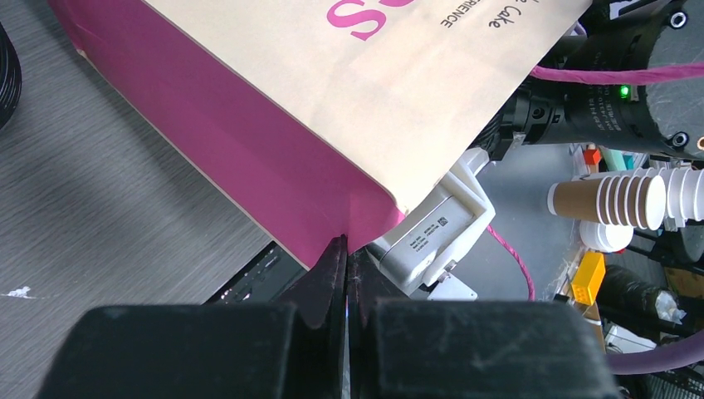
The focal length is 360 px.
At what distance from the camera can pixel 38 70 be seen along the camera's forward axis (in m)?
0.249

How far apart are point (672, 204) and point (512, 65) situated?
0.685 m

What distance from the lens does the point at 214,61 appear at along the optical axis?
0.123m

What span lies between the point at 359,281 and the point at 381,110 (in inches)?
2.13

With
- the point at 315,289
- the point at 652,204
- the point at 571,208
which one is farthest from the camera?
the point at 571,208

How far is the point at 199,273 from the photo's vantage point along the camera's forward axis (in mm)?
320

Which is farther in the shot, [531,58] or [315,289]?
[531,58]

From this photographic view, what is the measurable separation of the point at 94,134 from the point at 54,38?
6.9 centimetres

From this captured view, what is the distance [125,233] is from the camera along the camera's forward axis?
11.22 inches

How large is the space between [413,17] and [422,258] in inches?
3.65

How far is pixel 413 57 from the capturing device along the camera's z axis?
0.124 metres

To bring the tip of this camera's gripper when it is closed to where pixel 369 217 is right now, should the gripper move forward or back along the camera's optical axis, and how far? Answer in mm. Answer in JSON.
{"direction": "back", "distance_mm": 33}

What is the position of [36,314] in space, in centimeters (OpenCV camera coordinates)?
(-22.6, 8.1, 25.5)

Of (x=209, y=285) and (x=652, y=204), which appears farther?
(x=652, y=204)

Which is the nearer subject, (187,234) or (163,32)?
(163,32)

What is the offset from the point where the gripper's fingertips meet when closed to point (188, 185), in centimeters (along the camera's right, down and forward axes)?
(-14.0, -3.2, 16.2)

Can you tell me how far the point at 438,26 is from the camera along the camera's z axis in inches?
5.11

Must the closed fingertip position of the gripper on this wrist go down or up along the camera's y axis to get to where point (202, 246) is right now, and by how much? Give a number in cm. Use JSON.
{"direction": "down", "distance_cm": 2.2}

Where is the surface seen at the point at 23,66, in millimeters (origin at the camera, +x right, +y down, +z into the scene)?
(-226, -93, 245)

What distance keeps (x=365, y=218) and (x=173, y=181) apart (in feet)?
0.801

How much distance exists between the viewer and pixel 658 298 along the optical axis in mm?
2353

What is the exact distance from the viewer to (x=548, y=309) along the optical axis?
1.34 inches

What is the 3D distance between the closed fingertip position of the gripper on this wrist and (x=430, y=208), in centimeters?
4.1

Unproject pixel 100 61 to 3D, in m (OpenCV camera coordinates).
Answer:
(-0.168, -0.093, 0.237)

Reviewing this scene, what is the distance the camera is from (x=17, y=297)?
249mm

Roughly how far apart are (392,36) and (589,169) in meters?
0.832

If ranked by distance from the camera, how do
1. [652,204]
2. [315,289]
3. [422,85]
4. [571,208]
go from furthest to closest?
[571,208]
[652,204]
[422,85]
[315,289]
